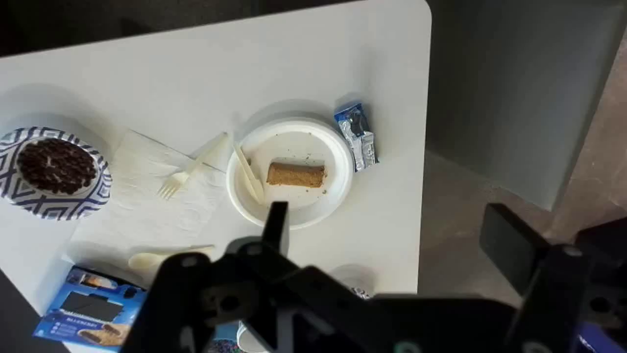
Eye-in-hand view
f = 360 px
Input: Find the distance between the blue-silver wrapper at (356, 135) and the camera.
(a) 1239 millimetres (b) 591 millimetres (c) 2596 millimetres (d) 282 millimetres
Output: b
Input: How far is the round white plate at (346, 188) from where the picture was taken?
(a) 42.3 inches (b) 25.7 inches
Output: b
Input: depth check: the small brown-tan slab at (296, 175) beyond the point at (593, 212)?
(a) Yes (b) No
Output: b
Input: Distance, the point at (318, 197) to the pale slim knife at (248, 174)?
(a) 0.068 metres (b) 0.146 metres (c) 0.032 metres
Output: b
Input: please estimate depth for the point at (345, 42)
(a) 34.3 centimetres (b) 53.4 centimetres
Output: b
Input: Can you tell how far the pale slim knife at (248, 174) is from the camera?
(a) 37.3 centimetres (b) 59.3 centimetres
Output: b
